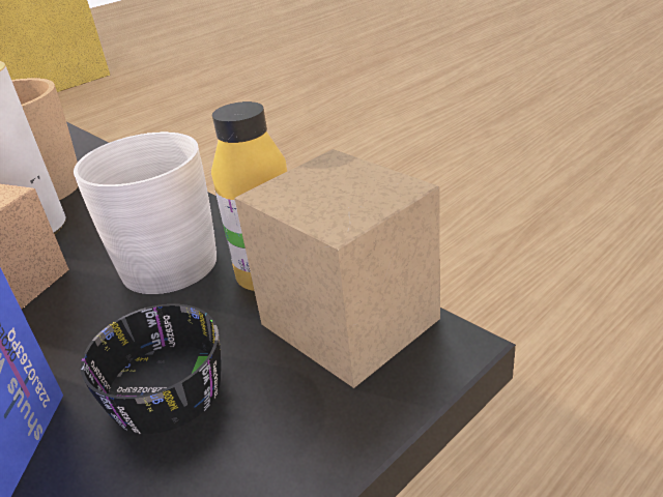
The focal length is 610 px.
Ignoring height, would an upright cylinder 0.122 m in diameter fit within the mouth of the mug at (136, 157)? No
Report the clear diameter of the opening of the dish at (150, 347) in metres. 0.067
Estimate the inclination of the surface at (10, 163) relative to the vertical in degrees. 0
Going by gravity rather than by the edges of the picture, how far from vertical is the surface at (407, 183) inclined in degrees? 90
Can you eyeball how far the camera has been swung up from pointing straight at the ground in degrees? 56
